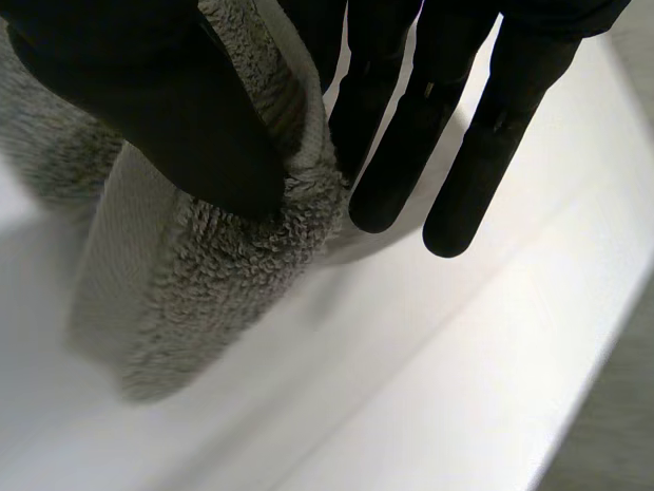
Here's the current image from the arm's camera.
**What's the distance from my viewpoint to the spot at (342,278)? Report lengths in inches. Leave out the unit.**
9

**What's the distance from my viewpoint to the spot at (61,369)? Report lengths in inches. Leave out the unit.**
6

**What's the distance from my viewpoint to the spot at (269,348)? Report lengths in inches. Leave out the unit.**
8

